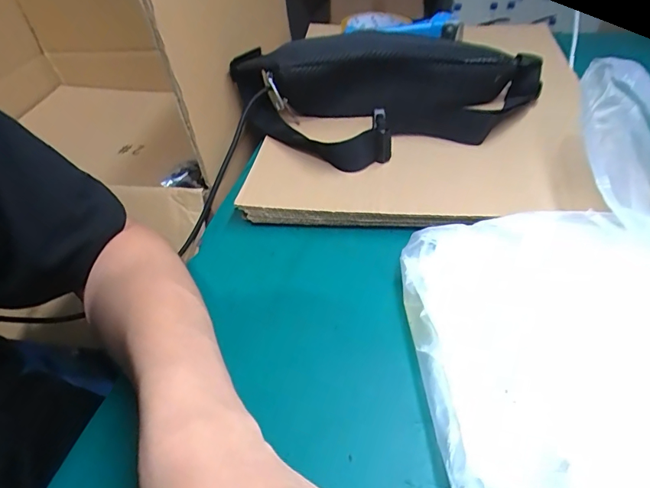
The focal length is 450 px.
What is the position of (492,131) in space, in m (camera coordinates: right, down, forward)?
(0.182, -0.123, 0.488)

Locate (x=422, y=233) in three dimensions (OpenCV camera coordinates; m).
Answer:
(0.076, -0.008, 0.352)

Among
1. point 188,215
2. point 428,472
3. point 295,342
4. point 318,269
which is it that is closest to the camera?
point 428,472

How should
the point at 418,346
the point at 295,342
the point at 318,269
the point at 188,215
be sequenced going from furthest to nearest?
1. the point at 188,215
2. the point at 318,269
3. the point at 295,342
4. the point at 418,346

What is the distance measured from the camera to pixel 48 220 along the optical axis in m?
0.285

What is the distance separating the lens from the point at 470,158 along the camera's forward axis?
1.567ft

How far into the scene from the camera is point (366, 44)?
51.6 centimetres

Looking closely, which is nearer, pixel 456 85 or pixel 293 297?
pixel 293 297

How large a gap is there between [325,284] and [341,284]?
0.014 meters

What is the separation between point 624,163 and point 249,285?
31.3 centimetres

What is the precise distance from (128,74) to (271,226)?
0.552 meters

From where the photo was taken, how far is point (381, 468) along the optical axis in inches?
10.60

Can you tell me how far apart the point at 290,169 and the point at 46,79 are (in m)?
0.678

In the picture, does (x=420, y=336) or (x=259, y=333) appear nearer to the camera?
(x=420, y=336)

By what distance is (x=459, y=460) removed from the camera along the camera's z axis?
0.255 m

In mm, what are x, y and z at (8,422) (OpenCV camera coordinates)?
(-264, 149, 373)

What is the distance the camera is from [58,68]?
0.868m

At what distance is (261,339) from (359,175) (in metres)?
0.199

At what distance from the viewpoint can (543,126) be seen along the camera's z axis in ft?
1.558

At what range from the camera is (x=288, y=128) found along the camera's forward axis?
0.534 m

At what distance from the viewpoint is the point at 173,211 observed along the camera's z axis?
48.0 centimetres

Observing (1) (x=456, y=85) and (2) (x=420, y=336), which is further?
(1) (x=456, y=85)

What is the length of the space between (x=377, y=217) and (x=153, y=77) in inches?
22.15
